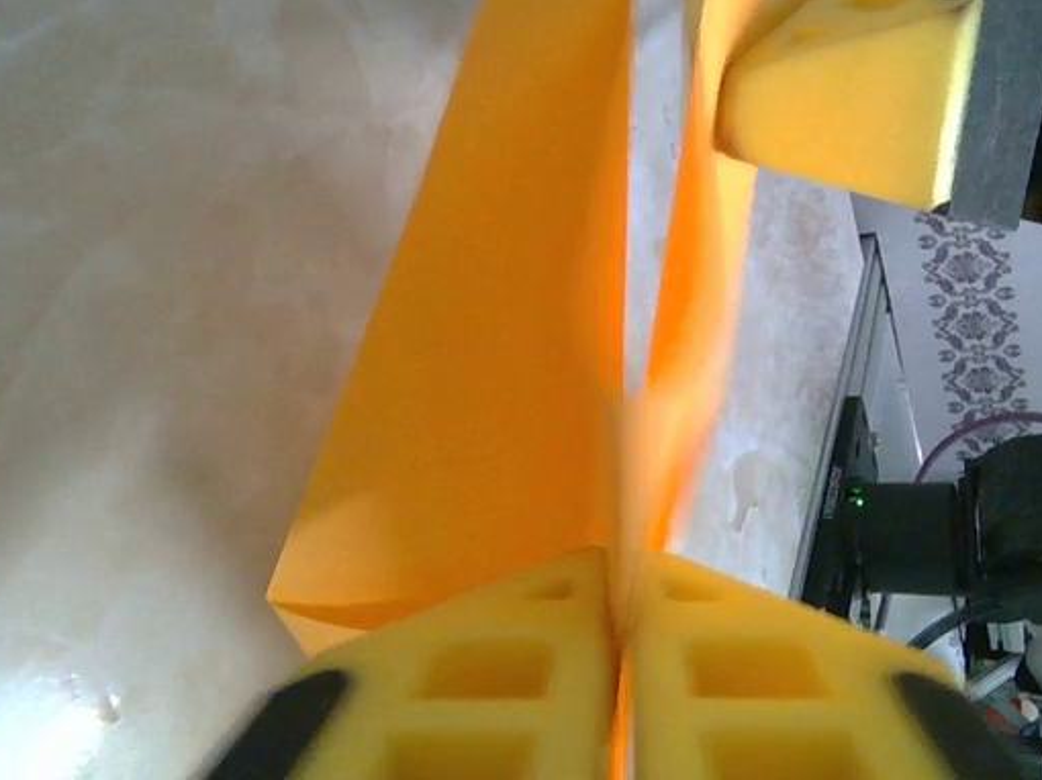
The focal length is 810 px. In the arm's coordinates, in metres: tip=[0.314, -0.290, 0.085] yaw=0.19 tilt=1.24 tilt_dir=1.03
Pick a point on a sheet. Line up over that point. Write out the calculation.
Sheet: pixel (487, 331)
Where the gripper would land: (357, 583)
Gap right in the picture ≈ 0.002 m
Gap up in the picture ≈ 0.035 m
Picture right, in the arm's axes = (cos(yaw), sin(yaw)) = (cos(0.19), sin(0.19)) = (0.982, 0.189)
Picture up, in the arm's axes = (-sin(yaw), cos(yaw)) = (-0.189, 0.982)
Move = gap right × picture right + gap up × picture up = 0.002 × (0.982, 0.189) + 0.035 × (-0.189, 0.982) = (-0.005, 0.035) m
New position = tip + move = (0.314, -0.290) + (-0.005, 0.035) = (0.309, -0.255) m
Length of the move = √((-0.005)² + 0.035²) = 0.035 m
Lined up before the move (within 0.02 m)? 0.035 ≥ 0.02, so no
